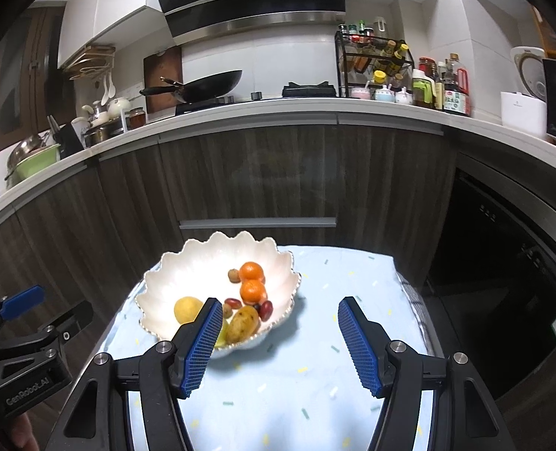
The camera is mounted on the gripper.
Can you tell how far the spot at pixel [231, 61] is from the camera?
972mm
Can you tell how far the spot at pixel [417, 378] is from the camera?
52mm
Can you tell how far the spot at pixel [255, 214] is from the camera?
776mm
